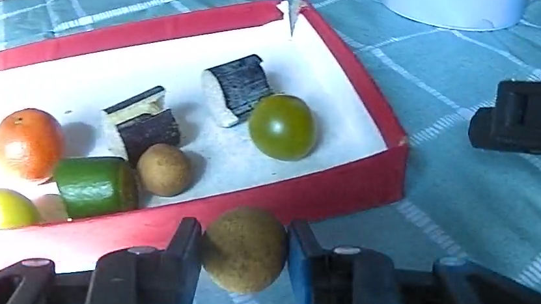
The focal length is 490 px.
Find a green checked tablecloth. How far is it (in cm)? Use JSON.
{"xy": [486, 192], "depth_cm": 22.3}
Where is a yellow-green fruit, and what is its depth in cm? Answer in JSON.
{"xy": [2, 210], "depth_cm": 19.2}
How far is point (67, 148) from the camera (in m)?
0.277
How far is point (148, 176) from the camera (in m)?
0.227
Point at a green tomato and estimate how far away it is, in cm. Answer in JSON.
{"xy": [281, 127], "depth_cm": 24.0}
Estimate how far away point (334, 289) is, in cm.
10.2
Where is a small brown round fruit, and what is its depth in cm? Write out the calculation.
Position in the image: (245, 248)
Edges: (240, 294), (250, 207)
Apparent size = √((250 − 240)² + (294 − 207)²) = 88 px
Physical size ≈ 2.6 cm
Distance = focal length × physical size ÷ apparent size = 490 × 2.6 ÷ 88 = 14.5 cm
